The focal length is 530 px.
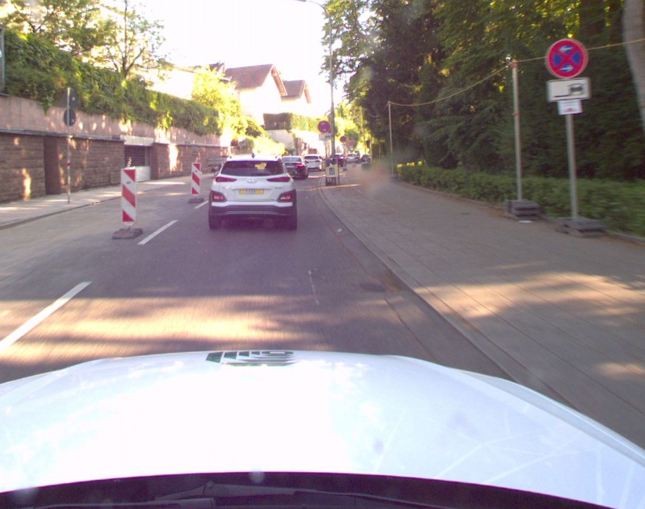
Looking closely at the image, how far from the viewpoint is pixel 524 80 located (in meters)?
13.4

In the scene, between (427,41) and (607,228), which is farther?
(427,41)

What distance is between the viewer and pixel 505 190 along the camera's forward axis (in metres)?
12.7

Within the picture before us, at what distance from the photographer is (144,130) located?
101 feet

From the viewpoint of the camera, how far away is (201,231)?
1072 cm

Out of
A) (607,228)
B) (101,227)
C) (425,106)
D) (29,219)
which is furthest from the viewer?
(425,106)

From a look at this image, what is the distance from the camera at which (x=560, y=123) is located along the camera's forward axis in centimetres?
1241

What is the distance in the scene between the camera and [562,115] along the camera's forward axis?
11.9 metres

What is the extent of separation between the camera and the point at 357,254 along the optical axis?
855 cm

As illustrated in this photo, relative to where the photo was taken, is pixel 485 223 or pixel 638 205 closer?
pixel 638 205

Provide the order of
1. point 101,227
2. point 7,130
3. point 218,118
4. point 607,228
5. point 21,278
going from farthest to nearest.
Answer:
point 218,118 → point 7,130 → point 101,227 → point 607,228 → point 21,278

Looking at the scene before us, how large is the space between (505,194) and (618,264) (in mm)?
6052

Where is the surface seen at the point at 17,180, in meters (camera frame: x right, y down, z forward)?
(-10.08, -2.28, 16.15)

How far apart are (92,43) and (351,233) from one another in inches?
820

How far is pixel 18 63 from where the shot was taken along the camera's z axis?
56.7ft

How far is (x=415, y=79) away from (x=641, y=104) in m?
16.5

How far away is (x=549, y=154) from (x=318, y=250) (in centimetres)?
745

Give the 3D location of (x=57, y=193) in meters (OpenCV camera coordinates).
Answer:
(-10.39, -2.25, 19.46)

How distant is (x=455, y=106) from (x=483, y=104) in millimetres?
2396

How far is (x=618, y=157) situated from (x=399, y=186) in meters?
9.73

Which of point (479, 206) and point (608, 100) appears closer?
point (608, 100)

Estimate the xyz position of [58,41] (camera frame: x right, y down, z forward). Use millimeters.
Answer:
(-12688, -9894, 22652)

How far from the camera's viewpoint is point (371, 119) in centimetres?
3461
